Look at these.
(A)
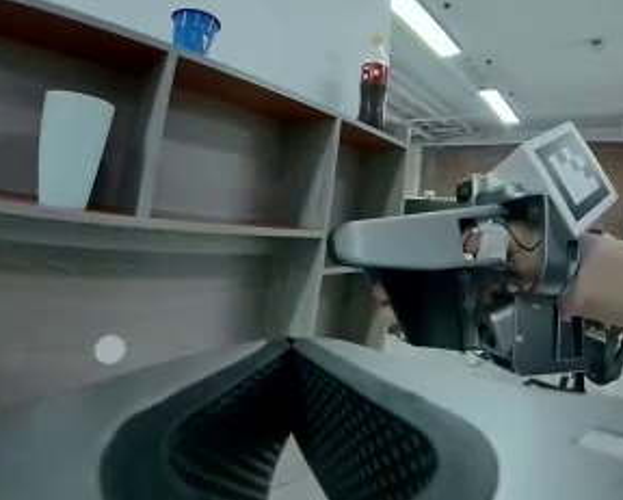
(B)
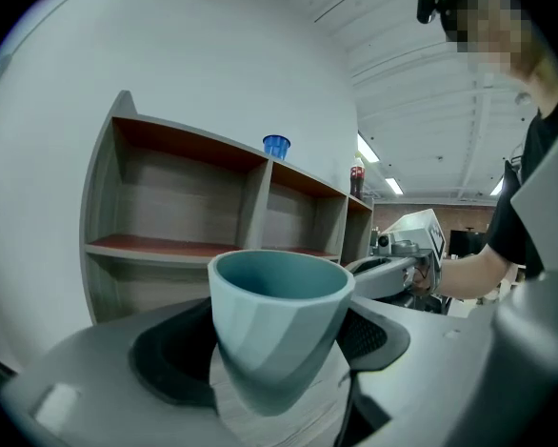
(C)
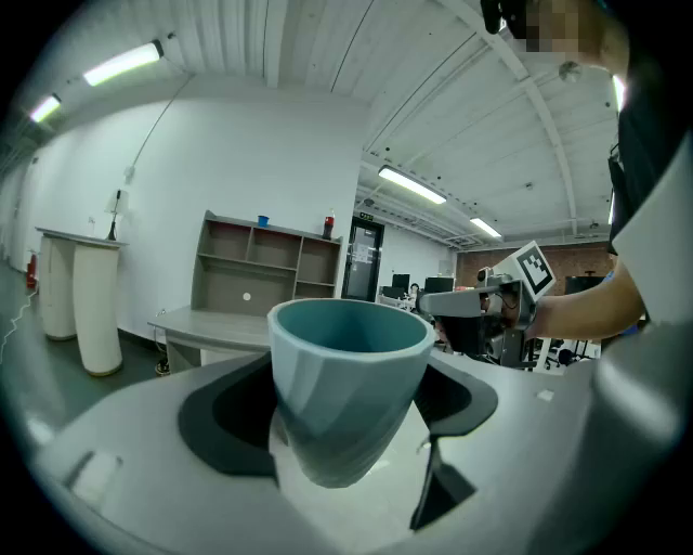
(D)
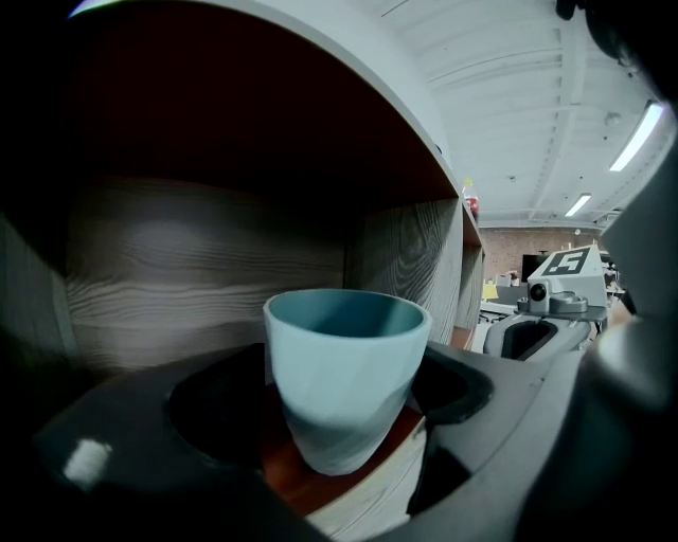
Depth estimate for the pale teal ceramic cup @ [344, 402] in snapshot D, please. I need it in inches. 2.1 inches, roughly.
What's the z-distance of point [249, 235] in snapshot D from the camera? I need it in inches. 5.3 inches, roughly.
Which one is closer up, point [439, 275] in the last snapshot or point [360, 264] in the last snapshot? Closer: point [439, 275] in the last snapshot
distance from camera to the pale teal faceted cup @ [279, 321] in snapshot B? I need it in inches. It's about 2.2 inches away.
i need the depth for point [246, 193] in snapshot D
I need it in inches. I'd estimate 5.0 inches.
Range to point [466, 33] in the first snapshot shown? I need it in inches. Estimated at 97.7 inches.
